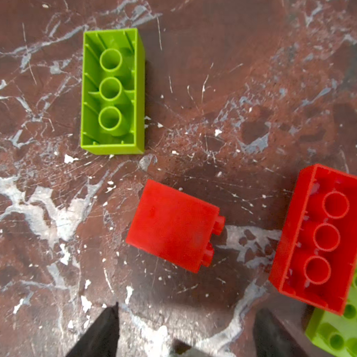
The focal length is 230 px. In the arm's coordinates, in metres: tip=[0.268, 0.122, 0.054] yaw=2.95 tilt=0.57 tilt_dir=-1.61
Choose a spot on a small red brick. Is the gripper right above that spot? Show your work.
Small red brick: at (174, 225)
Spot straight below the gripper: (188, 283)
Gap right in the picture ≈ -0.005 m
Gap up in the picture ≈ 0.035 m
Picture right, in the arm's axes = (cos(yaw), sin(yaw)) = (cos(2.95), sin(2.95)) = (-0.982, 0.190)
Picture up, in the arm's axes = (-sin(yaw), cos(yaw)) = (-0.190, -0.982)
Move = gap right * picture right + gap up * picture up = -0.005 * (-0.982, 0.190) + 0.035 * (-0.190, -0.982) = (-0.002, -0.035) m
New position = tip + move = (0.268, 0.122) + (-0.002, -0.035) = (0.266, 0.087) m
Distance to move = sqrt((-0.002)^2 + (-0.035)^2) = 0.035 m
Lined up (within 0.02 m)? 0.035 >= 0.02, so no
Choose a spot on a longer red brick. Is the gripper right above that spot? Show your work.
Longer red brick: at (324, 239)
Spot straight below the gripper: (188, 283)
Gap right in the picture ≈ 0.073 m
Gap up in the picture ≈ 0.026 m
Picture right, in the arm's axes = (cos(yaw), sin(yaw)) = (cos(2.95), sin(2.95)) = (-0.982, 0.190)
Picture up, in the arm's axes = (-sin(yaw), cos(yaw)) = (-0.190, -0.982)
Move = gap right * picture right + gap up * picture up = 0.073 * (-0.982, 0.190) + 0.026 * (-0.190, -0.982) = (-0.077, -0.012) m
New position = tip + move = (0.268, 0.122) + (-0.077, -0.012) = (0.191, 0.110) m
Distance to move = sqrt((-0.077)^2 + (-0.012)^2) = 0.078 m
Lined up (within 0.02 m)? 0.078 >= 0.02, so no
